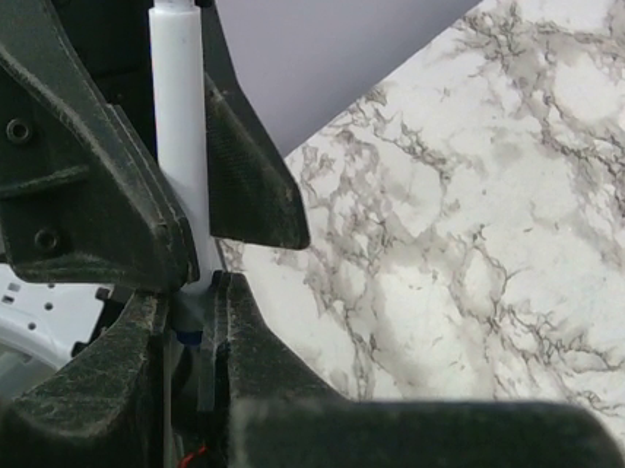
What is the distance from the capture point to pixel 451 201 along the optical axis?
53.7cm

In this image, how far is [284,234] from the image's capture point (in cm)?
12.6

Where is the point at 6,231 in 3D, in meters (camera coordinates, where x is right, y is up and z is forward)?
(-0.075, 0.001, 0.147)

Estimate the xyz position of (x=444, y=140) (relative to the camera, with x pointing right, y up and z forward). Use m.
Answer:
(0.115, 0.084, 0.583)

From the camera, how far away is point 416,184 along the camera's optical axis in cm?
57.1

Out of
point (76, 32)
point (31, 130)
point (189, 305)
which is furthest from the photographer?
point (76, 32)

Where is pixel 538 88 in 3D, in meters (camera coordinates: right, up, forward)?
(0.187, 0.123, 0.555)

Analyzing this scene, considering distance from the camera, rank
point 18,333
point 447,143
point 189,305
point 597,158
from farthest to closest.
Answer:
point 447,143 → point 597,158 → point 18,333 → point 189,305

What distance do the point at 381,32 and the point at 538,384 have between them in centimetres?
43.0

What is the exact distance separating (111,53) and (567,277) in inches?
14.22

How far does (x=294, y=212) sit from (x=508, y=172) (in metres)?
0.431

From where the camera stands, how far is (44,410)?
0.066 metres

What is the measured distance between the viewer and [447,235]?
52.0cm

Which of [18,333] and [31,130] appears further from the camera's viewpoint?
[18,333]

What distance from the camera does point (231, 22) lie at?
64.2cm

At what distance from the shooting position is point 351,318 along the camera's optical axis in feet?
1.726

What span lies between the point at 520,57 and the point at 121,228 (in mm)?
541

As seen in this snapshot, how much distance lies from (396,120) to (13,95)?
1.709 feet

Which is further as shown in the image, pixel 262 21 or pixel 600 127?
pixel 262 21

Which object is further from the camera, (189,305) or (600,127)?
(600,127)

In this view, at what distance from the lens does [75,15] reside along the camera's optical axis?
0.166 metres

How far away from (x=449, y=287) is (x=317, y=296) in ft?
0.392

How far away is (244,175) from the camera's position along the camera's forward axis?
0.134 metres
